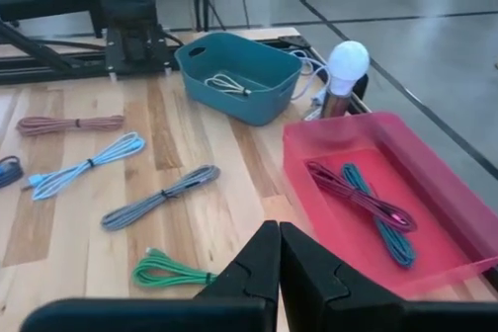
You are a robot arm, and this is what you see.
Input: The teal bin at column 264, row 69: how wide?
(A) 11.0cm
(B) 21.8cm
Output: B
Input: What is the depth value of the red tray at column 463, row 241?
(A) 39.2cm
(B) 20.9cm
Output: A
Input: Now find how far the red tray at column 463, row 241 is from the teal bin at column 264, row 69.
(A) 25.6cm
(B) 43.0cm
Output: B
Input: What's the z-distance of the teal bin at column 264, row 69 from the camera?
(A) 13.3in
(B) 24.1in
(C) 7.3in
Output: B
